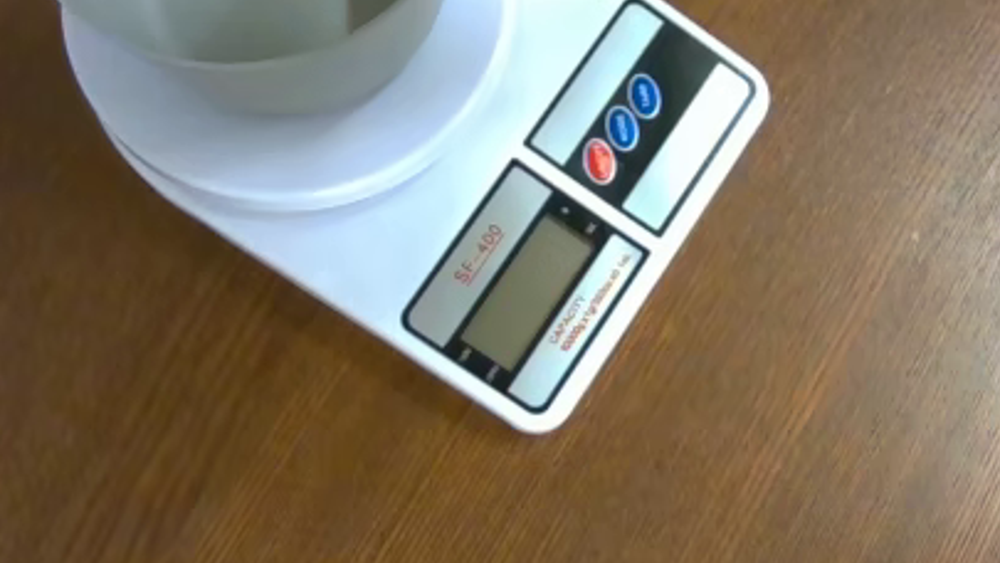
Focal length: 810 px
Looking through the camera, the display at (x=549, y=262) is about 27 cm away.
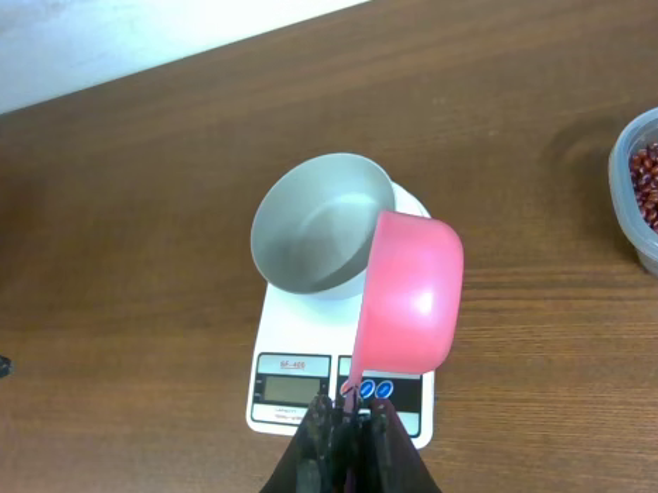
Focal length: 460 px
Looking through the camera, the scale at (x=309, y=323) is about 38 cm away.
